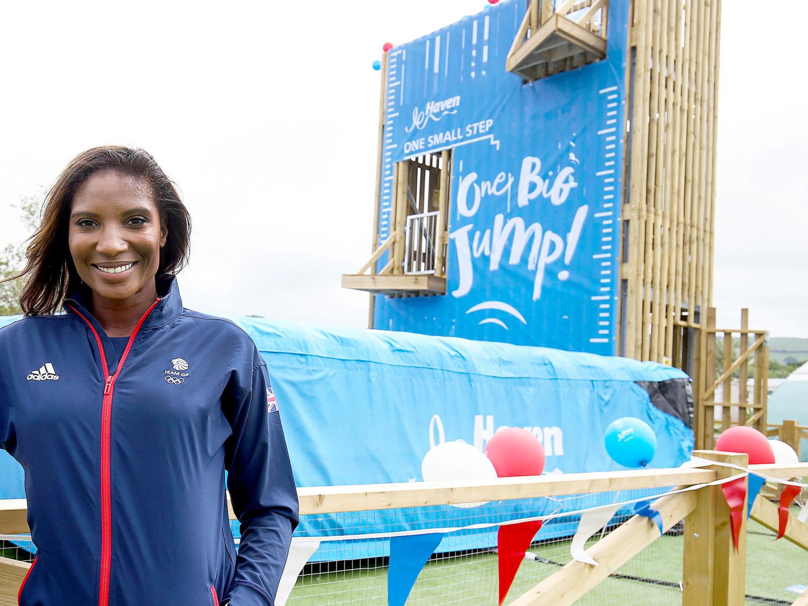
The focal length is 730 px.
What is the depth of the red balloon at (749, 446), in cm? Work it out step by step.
Edge pixels: (717, 438), (775, 462)
Actual span ≈ 32.4 cm
Apparent span = sqrt((775 - 717)^2 + (462 - 438)^2) = 63 px
Distance from the camera = focal length * actual span / apparent span = 730 * 32.4 / 63 = 375.4 cm
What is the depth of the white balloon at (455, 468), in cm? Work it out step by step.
Edge pixels: (427, 452), (489, 501)
Actual span ≈ 32.5 cm
Apparent span = sqrt((489 - 427)^2 + (501 - 452)^2) = 79 px
Distance from the camera = focal length * actual span / apparent span = 730 * 32.5 / 79 = 300.3 cm
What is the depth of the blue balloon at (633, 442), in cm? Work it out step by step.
Edge pixels: (604, 442), (656, 442)
Actual span ≈ 27.1 cm
Apparent span = 656 - 604 = 52 px
Distance from the camera = focal length * actual span / apparent span = 730 * 27.1 / 52 = 380.4 cm
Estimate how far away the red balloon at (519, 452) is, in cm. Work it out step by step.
Edge pixels: (485, 452), (544, 452)
Actual span ≈ 25.7 cm
Apparent span = 544 - 485 = 59 px
Distance from the camera = focal length * actual span / apparent span = 730 * 25.7 / 59 = 318.0 cm
